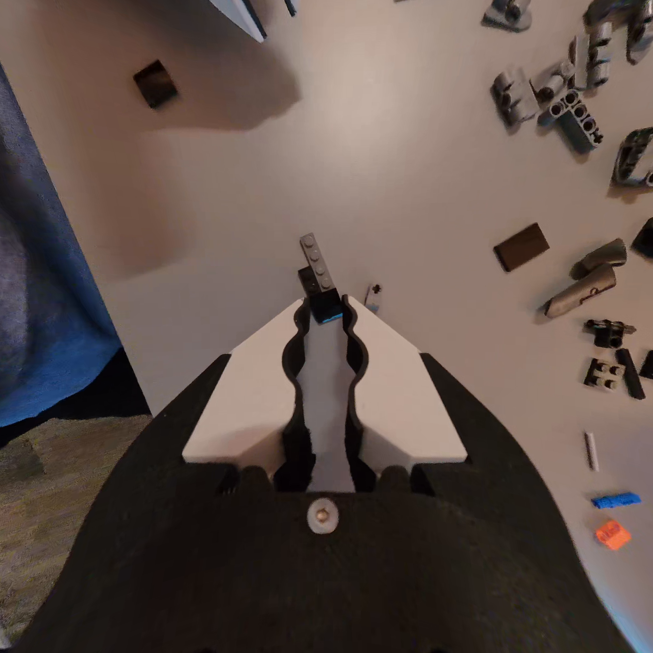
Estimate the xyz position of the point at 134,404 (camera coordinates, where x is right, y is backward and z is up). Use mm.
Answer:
(-210, -300, -86)

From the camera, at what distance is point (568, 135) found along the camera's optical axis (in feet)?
0.467

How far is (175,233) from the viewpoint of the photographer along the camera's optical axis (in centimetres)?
15.3

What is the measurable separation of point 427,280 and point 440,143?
0.072 metres

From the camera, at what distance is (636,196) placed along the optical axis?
146mm

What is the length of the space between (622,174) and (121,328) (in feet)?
0.926

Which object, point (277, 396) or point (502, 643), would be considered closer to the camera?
point (502, 643)

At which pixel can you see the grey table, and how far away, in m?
[388,177], 0.147 m

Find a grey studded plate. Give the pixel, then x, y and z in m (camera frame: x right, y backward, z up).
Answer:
[315, 260], at (-0.006, -0.150, 0.037)

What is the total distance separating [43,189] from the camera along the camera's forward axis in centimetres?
16.4

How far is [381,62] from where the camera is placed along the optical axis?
0.140 meters

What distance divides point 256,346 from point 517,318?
146 millimetres

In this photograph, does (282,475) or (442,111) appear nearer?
(442,111)

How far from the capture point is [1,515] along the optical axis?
101.4 centimetres

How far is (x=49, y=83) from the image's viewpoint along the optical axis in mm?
144

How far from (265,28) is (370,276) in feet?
0.447

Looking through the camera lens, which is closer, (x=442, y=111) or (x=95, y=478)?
(x=442, y=111)

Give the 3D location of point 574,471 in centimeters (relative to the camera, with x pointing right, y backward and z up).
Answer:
(14.9, -16.5, -8.7)

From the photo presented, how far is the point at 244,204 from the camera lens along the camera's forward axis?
15.0 cm
